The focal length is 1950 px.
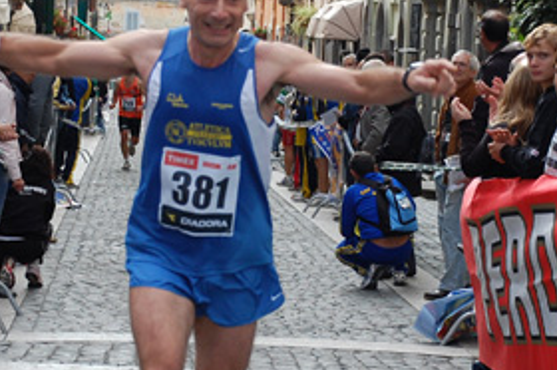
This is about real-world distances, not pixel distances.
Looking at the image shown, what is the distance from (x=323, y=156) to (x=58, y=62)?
16139 mm

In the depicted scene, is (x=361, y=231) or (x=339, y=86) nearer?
(x=339, y=86)

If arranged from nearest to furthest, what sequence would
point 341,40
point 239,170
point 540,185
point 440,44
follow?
point 239,170 < point 540,185 < point 440,44 < point 341,40

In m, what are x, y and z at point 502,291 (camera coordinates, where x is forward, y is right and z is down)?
(8.89, 1.02, 0.49)

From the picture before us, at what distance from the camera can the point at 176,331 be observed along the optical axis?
578 centimetres

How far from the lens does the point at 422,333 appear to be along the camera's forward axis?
1204 centimetres

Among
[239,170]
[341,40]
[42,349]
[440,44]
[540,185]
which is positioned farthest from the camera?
[341,40]

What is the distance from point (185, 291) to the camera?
5869mm

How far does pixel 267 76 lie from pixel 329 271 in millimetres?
10219

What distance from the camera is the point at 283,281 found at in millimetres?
15081

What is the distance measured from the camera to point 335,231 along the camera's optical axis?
2017 cm

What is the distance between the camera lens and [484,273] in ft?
29.9

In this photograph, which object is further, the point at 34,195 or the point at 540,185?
the point at 34,195

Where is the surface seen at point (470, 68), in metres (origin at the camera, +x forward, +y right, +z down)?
(12.50, 1.23, -0.74)

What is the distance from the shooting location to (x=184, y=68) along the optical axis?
590cm

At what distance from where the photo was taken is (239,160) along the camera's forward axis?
231 inches

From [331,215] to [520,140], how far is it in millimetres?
12680

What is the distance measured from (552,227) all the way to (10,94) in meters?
5.44

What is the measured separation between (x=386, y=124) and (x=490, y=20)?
373 centimetres

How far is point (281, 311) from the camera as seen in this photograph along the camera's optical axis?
13078 mm

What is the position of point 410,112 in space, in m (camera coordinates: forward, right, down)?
(15.37, 1.04, -0.57)

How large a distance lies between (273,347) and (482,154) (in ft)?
7.90

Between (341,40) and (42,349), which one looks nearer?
(42,349)
